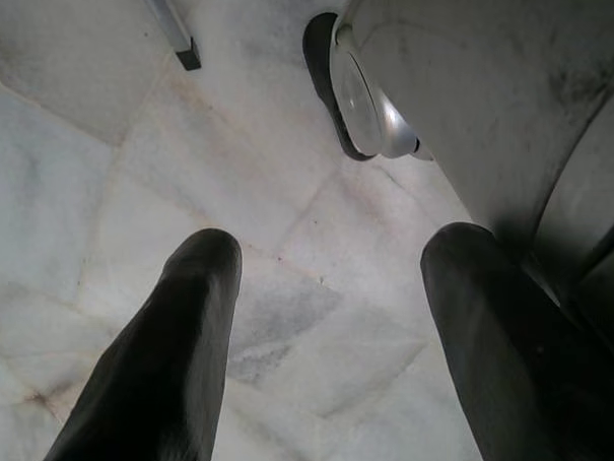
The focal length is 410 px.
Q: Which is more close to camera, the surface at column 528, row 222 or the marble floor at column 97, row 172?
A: Closer: the surface at column 528, row 222
